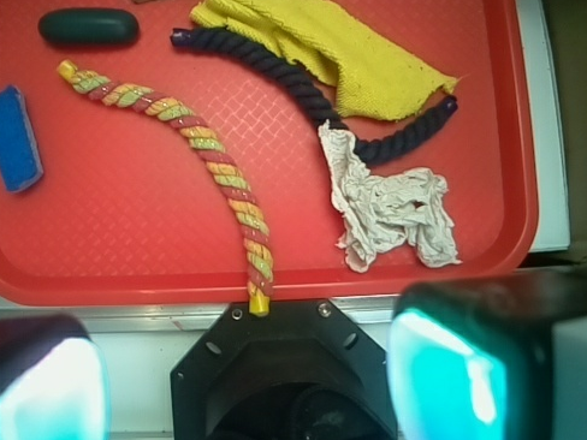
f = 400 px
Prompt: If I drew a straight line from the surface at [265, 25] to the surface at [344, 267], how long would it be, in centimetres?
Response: 18.5

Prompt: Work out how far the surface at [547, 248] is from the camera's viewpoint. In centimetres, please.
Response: 32.4

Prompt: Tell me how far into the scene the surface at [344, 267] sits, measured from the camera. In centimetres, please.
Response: 29.6

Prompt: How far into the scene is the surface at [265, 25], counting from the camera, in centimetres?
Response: 28.0

